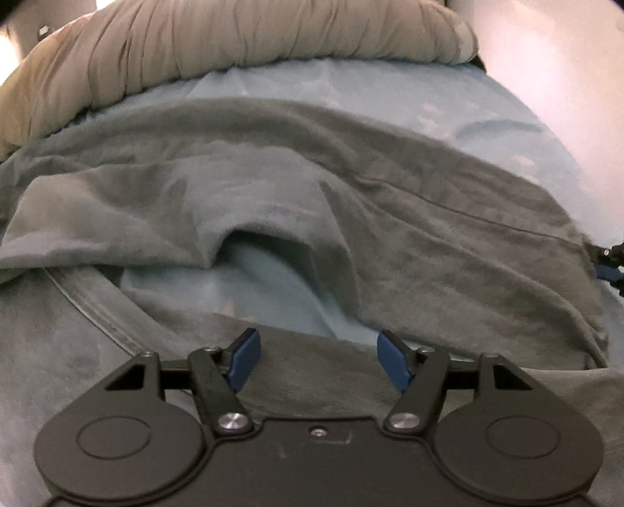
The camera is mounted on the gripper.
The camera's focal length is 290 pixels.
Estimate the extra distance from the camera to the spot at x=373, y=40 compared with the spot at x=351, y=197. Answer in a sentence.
Depth difference is 0.207m.
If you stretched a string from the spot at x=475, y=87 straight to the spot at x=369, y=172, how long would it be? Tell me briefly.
Best guess: 0.444m.
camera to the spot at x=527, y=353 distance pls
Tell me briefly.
Maybe 0.164m.
